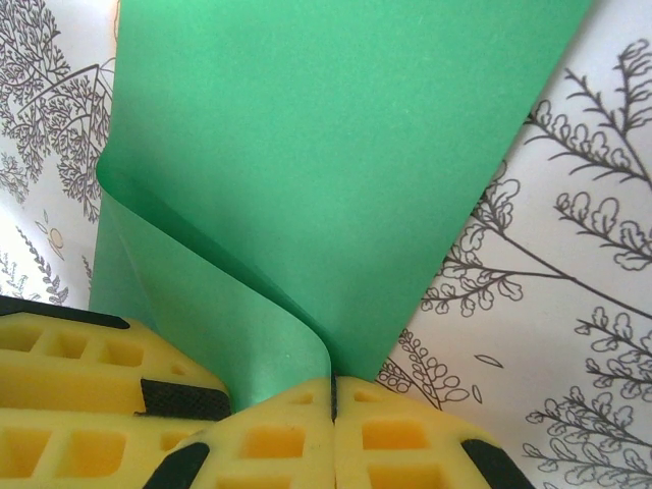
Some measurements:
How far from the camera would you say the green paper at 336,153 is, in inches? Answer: 3.0 inches.
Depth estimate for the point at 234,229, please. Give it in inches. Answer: 3.8 inches.
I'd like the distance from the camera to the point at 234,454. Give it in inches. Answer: 2.4 inches.
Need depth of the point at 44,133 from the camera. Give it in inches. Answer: 5.0 inches.
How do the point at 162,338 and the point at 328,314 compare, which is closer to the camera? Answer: The point at 328,314.
